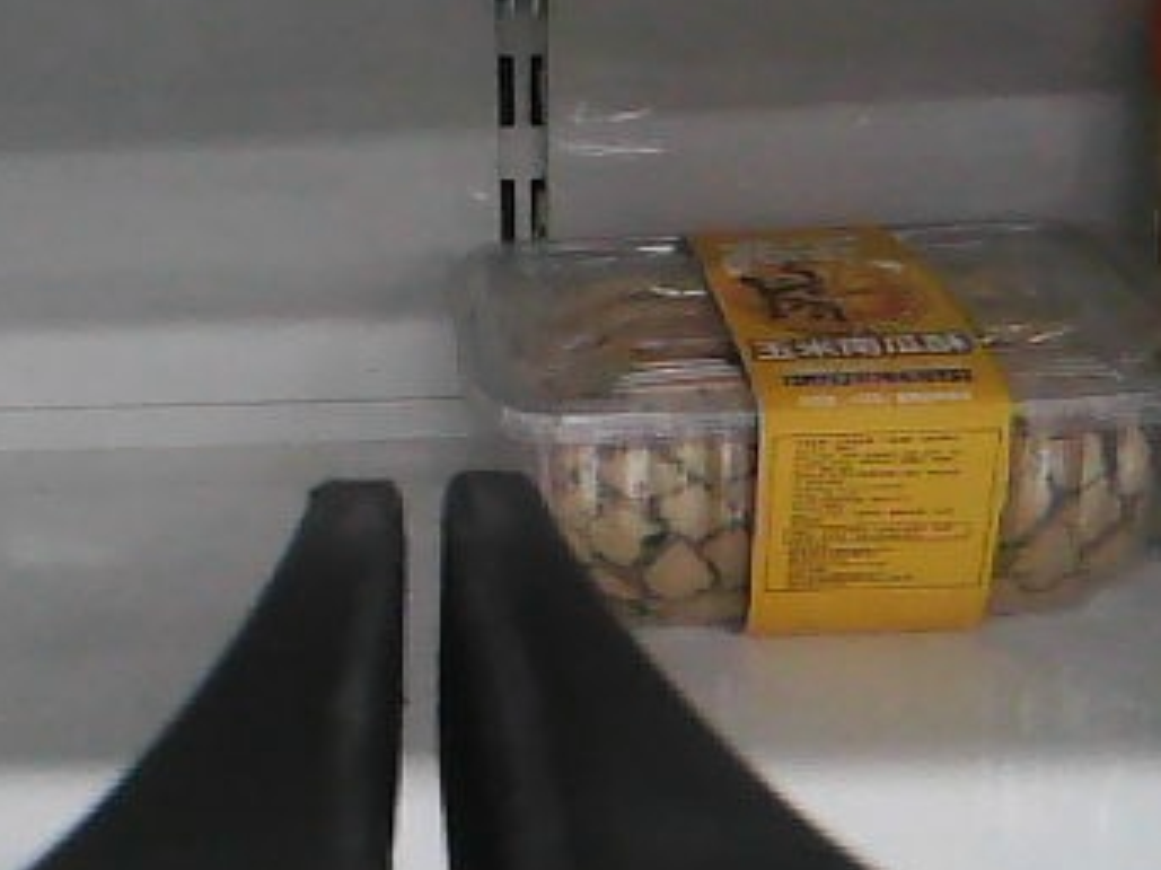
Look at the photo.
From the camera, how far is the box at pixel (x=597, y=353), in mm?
537 mm.

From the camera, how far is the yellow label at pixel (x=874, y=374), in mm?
501 mm.

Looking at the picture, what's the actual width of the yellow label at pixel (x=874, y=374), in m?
0.072 m.

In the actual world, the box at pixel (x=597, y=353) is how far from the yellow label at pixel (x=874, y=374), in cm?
8.7 cm.

